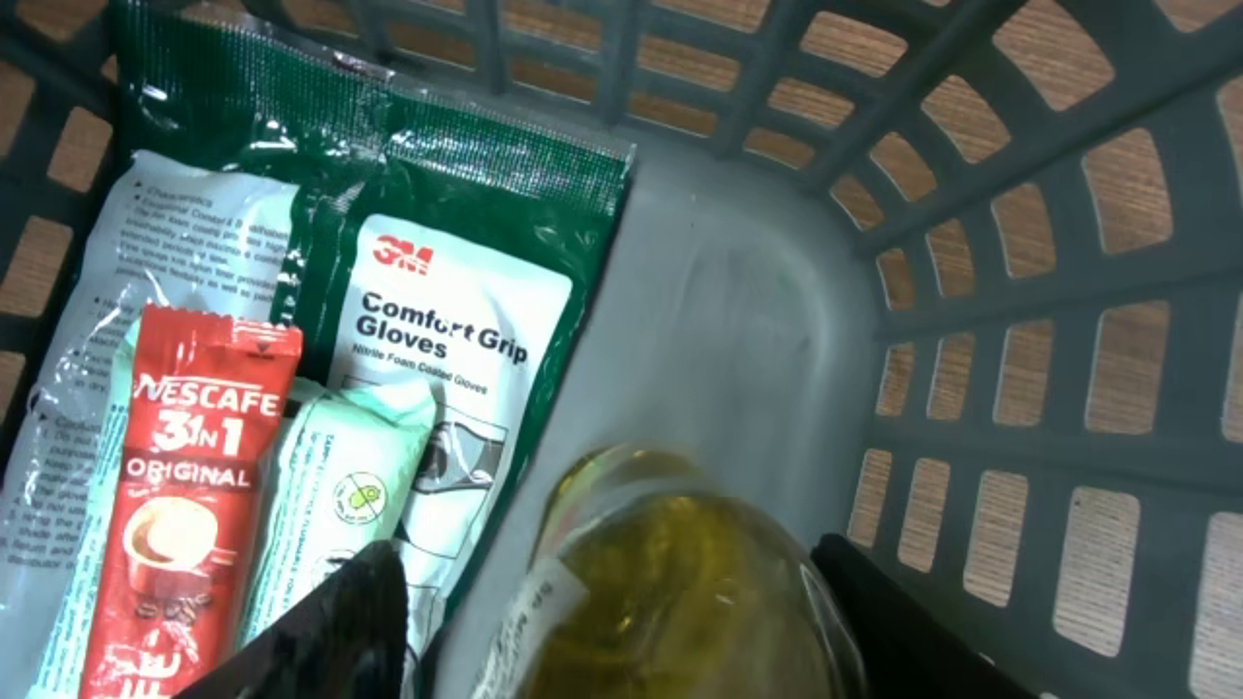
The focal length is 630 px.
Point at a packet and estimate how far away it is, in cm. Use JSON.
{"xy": [356, 433], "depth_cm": 16.2}
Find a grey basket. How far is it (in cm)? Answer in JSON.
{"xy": [946, 358], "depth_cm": 15.4}
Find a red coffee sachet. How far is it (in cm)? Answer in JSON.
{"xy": [214, 360], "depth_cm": 14.9}
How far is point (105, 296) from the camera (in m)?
0.173
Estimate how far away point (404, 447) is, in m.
0.166
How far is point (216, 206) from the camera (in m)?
0.179
